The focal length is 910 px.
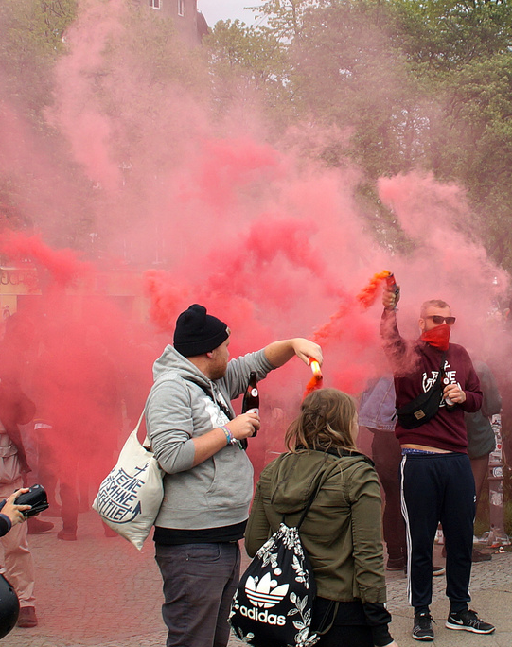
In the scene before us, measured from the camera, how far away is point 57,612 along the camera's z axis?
18.8 ft

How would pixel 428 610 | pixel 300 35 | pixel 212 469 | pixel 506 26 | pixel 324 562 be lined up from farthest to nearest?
pixel 506 26, pixel 300 35, pixel 428 610, pixel 212 469, pixel 324 562

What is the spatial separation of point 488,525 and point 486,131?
55.9 feet

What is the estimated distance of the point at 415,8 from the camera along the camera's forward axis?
26.5 meters

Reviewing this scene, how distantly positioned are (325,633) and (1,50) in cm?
1013

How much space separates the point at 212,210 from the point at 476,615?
390cm

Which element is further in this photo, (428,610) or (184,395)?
(428,610)

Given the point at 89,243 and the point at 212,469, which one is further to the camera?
the point at 89,243

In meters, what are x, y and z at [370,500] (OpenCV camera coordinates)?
(0.39, 0.60, 3.05)

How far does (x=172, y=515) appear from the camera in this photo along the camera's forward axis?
3529 millimetres

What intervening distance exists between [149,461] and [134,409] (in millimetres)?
4254

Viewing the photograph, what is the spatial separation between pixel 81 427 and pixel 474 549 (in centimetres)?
332

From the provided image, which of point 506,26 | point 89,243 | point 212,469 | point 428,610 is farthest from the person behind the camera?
point 506,26

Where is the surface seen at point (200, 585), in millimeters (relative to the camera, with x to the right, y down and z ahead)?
(-217, 1021, 3487)

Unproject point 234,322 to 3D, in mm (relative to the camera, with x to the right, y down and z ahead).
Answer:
(-163, -9, 6775)

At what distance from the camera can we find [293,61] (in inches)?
711

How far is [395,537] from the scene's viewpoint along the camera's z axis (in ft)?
22.2

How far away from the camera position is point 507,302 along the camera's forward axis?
7.88 m

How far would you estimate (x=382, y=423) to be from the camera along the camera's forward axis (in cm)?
681

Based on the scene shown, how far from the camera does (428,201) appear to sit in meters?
7.08

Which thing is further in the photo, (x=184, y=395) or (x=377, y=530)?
(x=184, y=395)

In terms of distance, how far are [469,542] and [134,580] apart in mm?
2466

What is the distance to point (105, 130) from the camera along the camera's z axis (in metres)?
8.98
